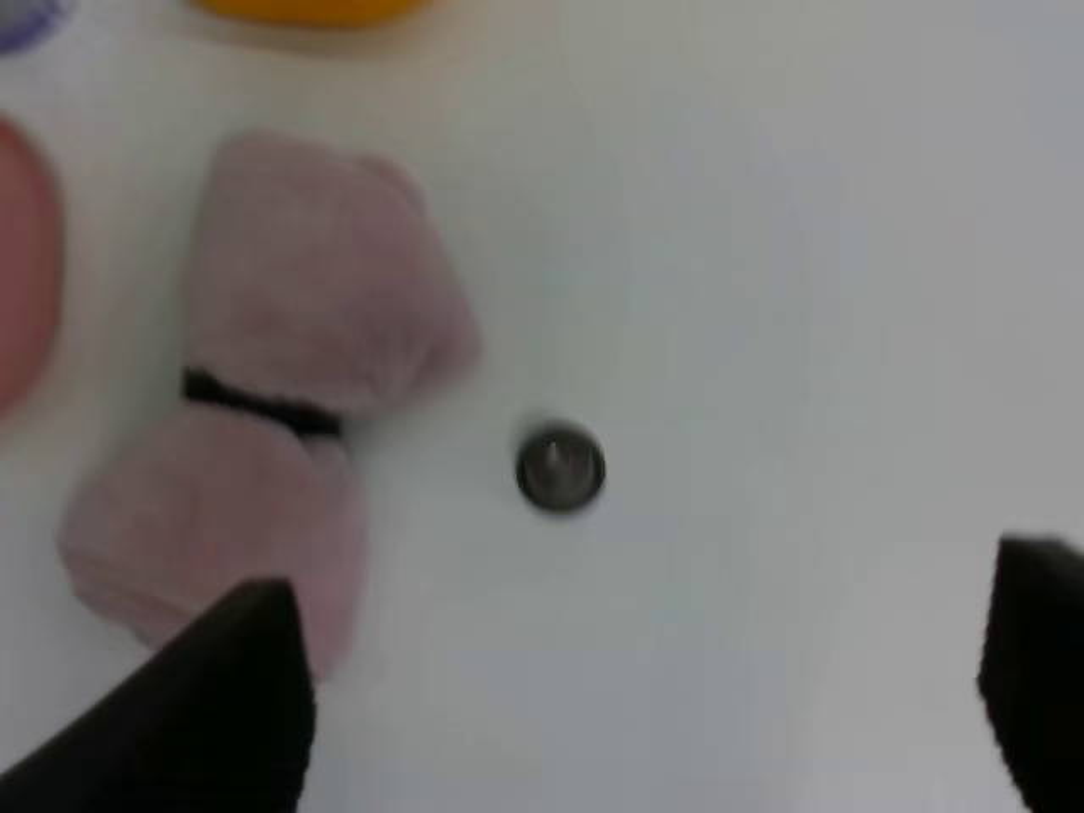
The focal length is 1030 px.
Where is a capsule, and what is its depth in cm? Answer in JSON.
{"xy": [559, 470], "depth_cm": 40.3}
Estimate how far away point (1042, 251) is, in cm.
42.9
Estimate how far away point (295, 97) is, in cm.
43.3
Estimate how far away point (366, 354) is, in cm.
35.9
